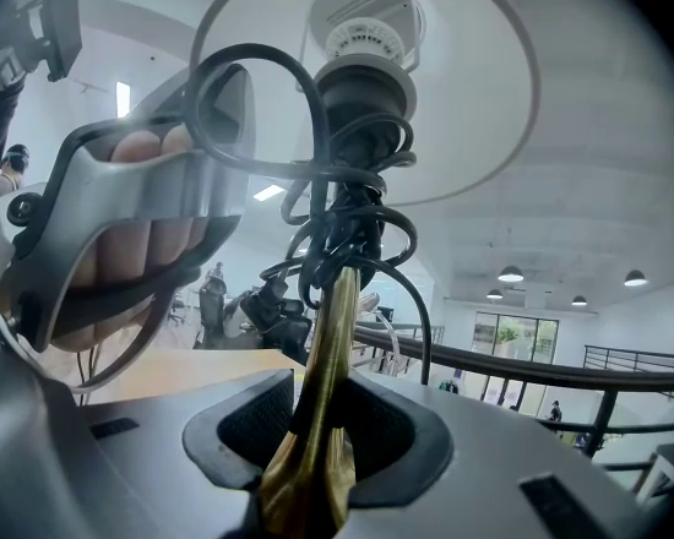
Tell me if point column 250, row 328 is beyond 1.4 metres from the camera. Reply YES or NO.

YES

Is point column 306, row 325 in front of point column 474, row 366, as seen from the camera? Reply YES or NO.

NO

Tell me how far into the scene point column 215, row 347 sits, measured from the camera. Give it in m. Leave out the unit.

1.48

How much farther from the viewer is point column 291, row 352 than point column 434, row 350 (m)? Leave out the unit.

0.91

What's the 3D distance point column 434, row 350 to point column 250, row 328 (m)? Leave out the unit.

1.71

